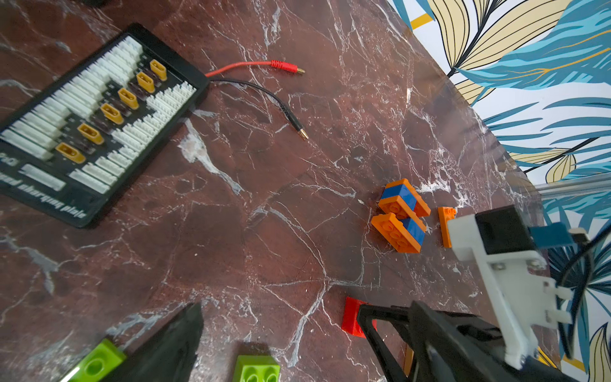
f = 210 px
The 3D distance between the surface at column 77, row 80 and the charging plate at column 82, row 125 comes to three centimetres.
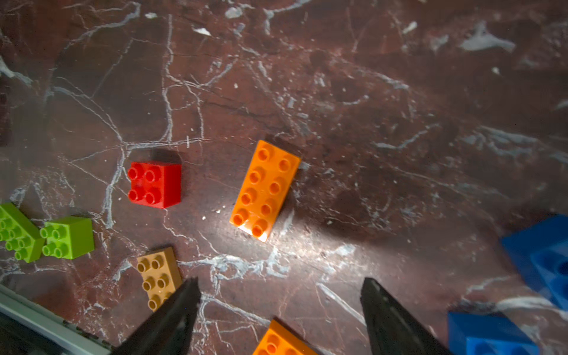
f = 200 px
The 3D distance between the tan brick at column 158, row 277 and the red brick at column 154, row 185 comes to eight centimetres.
